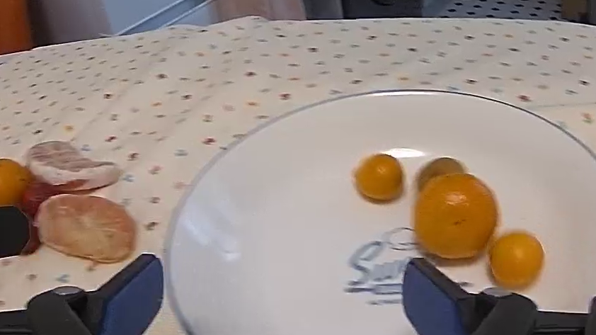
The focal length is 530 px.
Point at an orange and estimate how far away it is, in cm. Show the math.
Position in the image: (456, 207)
Endpoints: (455, 173), (455, 259)
Apparent span = 259 - 173 = 86 px
Actual span ~ 3.8 cm
Depth = focal length * actual span / apparent span = 530 * 3.8 / 86 = 23.4 cm
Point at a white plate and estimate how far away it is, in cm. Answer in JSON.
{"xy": [283, 267], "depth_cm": 24.5}
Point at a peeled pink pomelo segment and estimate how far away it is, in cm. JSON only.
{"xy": [54, 161], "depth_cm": 33.9}
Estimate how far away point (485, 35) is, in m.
0.435
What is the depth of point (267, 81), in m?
0.422
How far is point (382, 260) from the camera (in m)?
0.240
